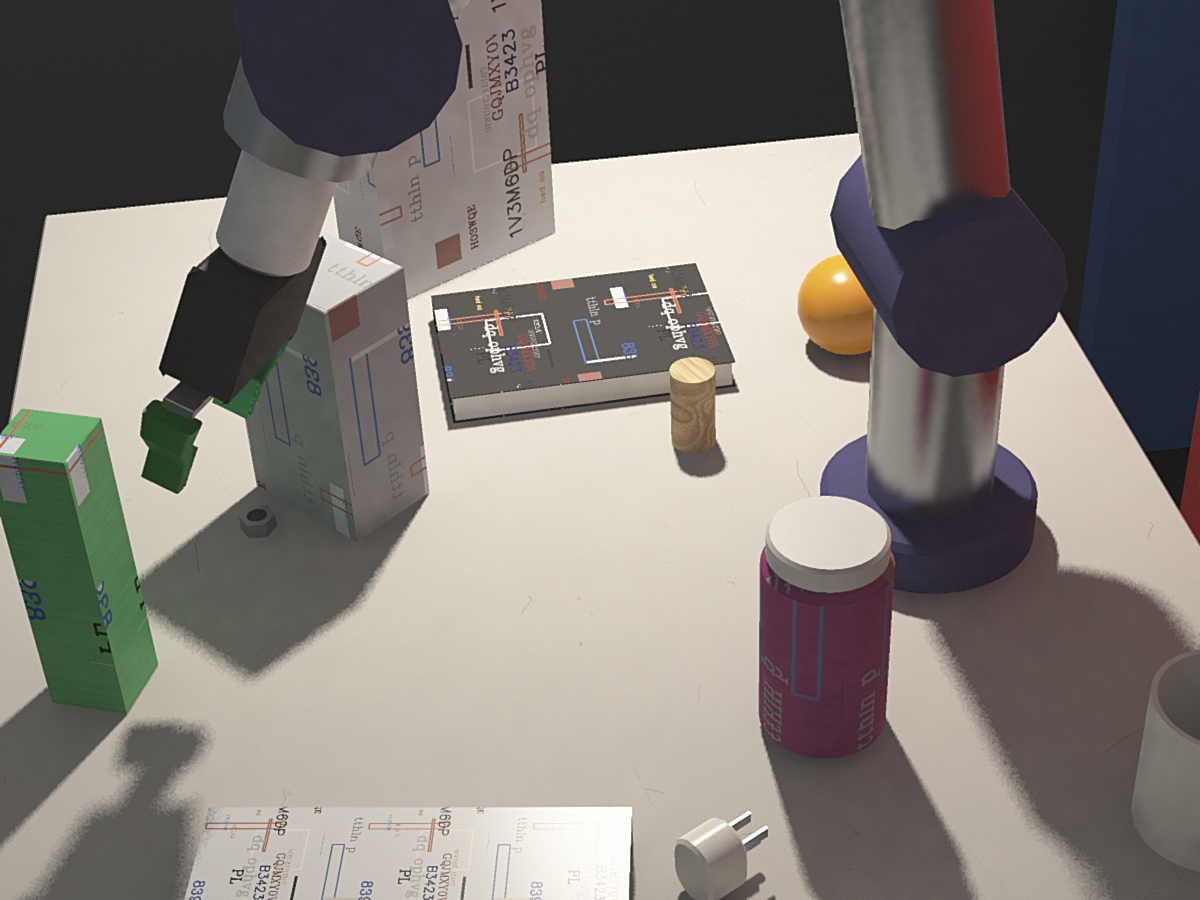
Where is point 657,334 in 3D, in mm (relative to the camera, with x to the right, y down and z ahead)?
(39, -78, 1354)

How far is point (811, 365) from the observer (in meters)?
1.353

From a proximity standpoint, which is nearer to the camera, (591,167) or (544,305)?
(544,305)

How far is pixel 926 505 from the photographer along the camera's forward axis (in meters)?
1.150

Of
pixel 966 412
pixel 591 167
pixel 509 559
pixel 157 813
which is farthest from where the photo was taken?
pixel 591 167

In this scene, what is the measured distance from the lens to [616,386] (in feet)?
4.336

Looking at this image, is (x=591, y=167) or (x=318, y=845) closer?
(x=318, y=845)

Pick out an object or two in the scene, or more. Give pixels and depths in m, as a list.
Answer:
- box (74, 560): 1.041 m
- nut (258, 521): 1.223 m

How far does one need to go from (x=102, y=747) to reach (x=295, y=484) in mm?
221

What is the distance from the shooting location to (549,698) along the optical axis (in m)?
1.101

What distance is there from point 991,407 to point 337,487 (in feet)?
1.275

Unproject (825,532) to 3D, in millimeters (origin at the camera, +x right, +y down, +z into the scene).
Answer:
(113, 41, 1000)

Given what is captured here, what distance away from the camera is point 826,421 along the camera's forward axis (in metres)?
1.300

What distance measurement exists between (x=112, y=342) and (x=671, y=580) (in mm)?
477

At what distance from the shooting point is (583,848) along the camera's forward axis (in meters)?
0.976

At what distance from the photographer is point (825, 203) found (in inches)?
60.18

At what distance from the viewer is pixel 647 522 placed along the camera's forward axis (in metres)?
1.223
